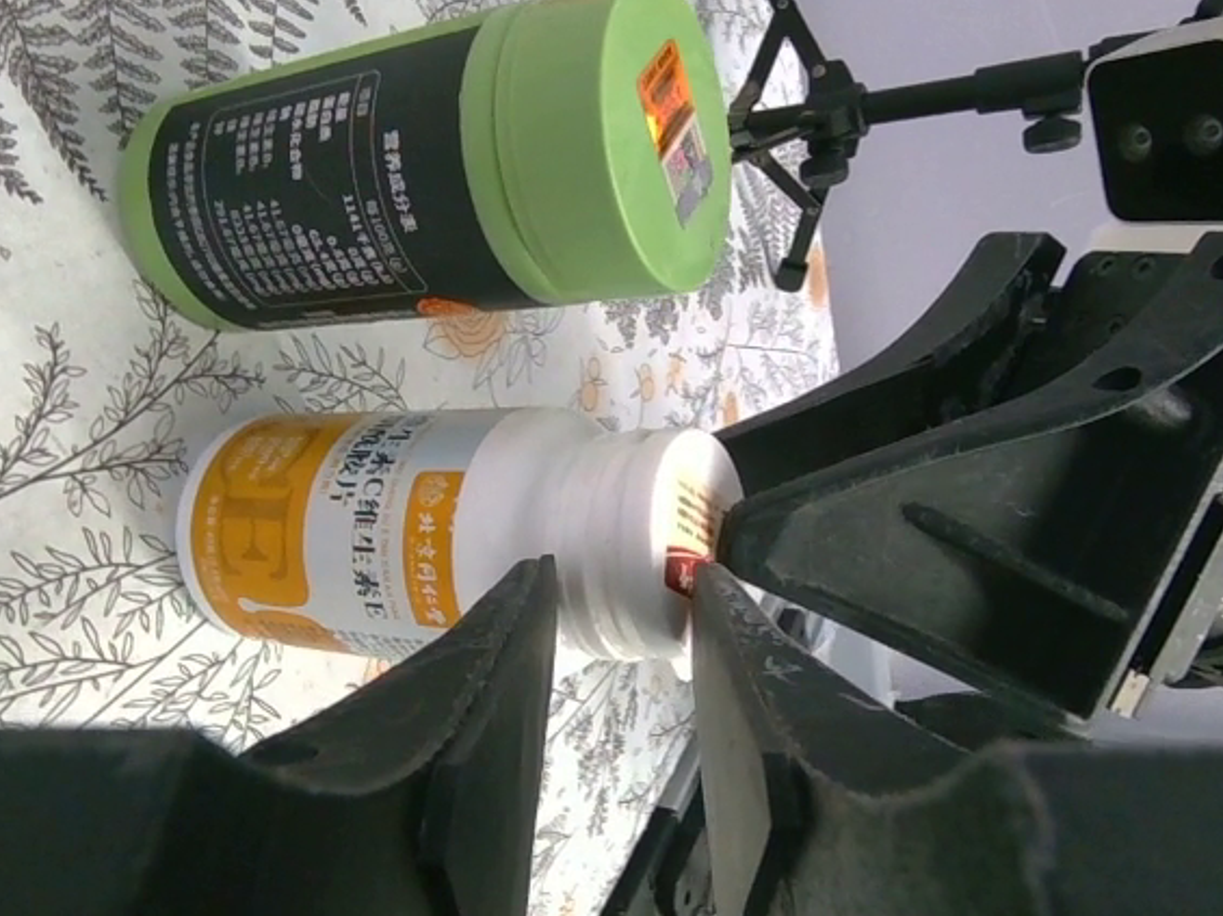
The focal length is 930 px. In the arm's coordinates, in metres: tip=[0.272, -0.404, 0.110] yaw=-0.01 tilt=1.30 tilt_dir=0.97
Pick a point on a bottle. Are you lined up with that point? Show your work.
Bottle: at (362, 518)
Going straight down, the gripper lands at: (618, 581)
Gap right in the picture ≈ -0.008 m
Gap up in the picture ≈ 0.010 m
Picture right, in the arm's axes = (cos(yaw), sin(yaw)) = (cos(-0.01), sin(-0.01)) = (1.000, -0.010)
Picture up, in the arm's axes = (-sin(yaw), cos(yaw)) = (0.010, 1.000)
Move = gap right × picture right + gap up × picture up = -0.008 × (1.000, -0.010) + 0.010 × (0.010, 1.000) = (-0.008, 0.010) m
Target = tip + move = (0.272, -0.404) + (-0.008, 0.010) = (0.264, -0.394) m
Length of the move = √((-0.008)² + 0.010²) = 0.013 m
Lined up (within 0.02 m)? 0.013 < 0.02, so yes
